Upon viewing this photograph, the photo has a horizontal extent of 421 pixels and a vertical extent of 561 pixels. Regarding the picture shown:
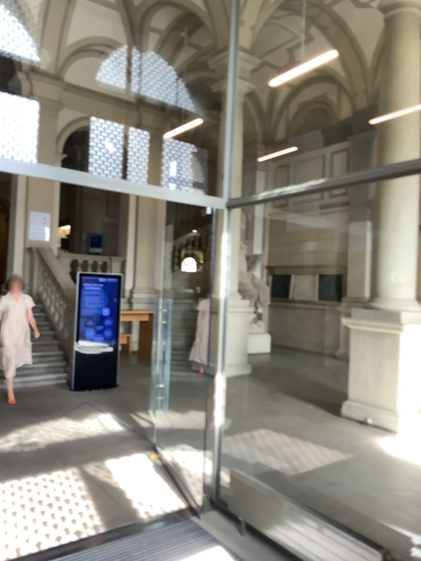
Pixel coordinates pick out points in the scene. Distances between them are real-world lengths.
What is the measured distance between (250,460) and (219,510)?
3.42ft

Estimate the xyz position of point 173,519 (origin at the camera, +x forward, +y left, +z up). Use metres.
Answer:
(3.23, 0.26, -1.73)

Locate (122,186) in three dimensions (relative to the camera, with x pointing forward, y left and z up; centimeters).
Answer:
(318, 60, 61)

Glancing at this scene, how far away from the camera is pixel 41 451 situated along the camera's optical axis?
430cm

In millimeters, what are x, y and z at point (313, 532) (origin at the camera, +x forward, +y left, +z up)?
(2521, -572, -1422)

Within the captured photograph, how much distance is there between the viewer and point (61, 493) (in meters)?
3.51

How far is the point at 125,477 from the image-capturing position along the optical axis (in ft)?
12.6

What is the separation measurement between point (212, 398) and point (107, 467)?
4.14 ft

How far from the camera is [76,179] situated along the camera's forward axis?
2893 millimetres

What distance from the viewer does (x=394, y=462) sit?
14.5 feet

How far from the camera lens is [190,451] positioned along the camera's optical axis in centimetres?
452

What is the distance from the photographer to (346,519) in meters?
3.34

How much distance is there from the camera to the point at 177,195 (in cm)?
341

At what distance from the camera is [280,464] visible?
429 cm
